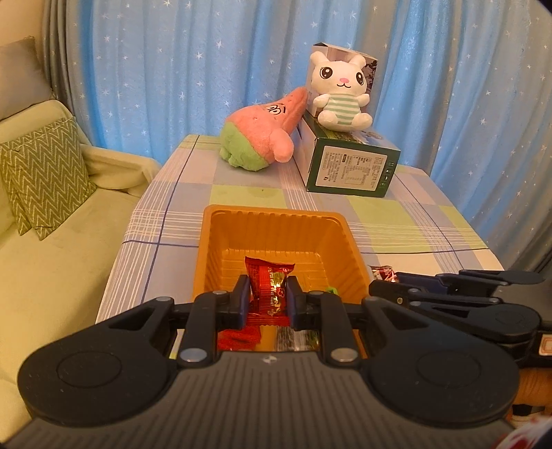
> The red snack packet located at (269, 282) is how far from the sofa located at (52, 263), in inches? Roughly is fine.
approx 36 inches
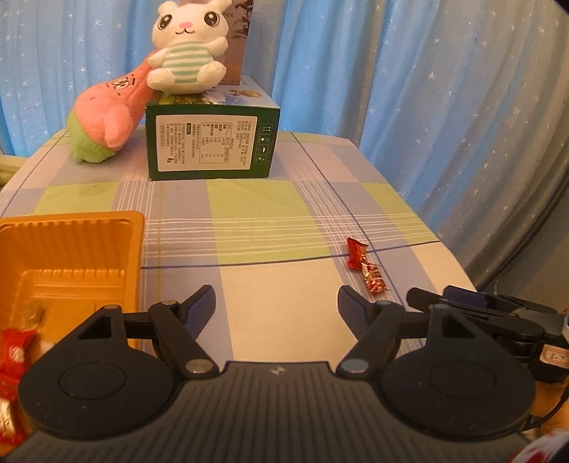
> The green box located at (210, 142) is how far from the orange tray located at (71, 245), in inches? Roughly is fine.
approx 10 inches
